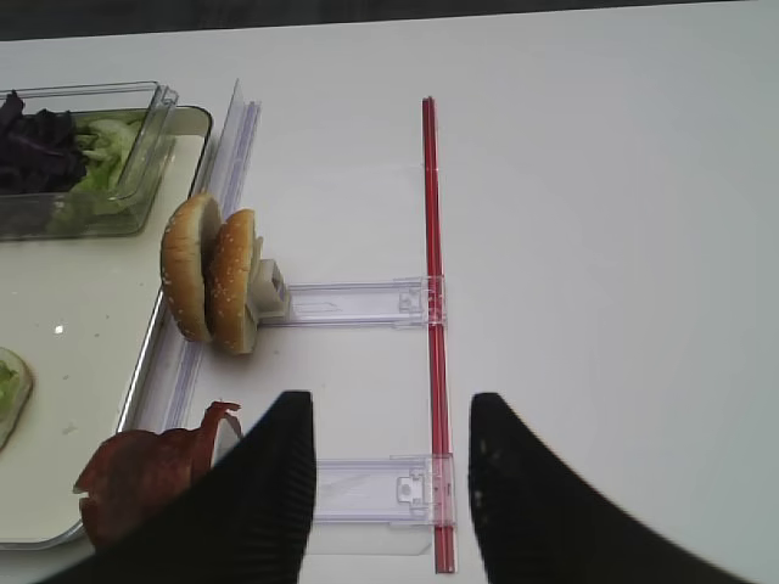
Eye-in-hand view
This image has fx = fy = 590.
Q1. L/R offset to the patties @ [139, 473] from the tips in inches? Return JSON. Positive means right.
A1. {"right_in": -5}

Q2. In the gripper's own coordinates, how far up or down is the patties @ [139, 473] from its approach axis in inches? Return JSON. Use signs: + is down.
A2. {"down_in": 5}

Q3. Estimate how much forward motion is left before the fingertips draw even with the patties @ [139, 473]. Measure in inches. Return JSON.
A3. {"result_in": 5}

